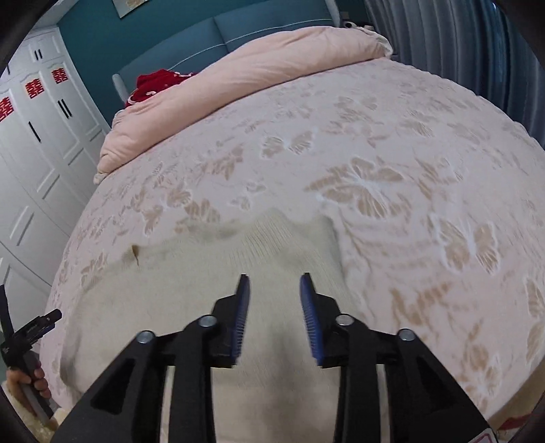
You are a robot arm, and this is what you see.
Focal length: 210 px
Prompt: Find the red garment. Give the pixel, then the depth in millimeters.
Response: (153, 83), 893mm

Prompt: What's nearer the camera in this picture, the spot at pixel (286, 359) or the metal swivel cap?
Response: can't see any metal swivel cap

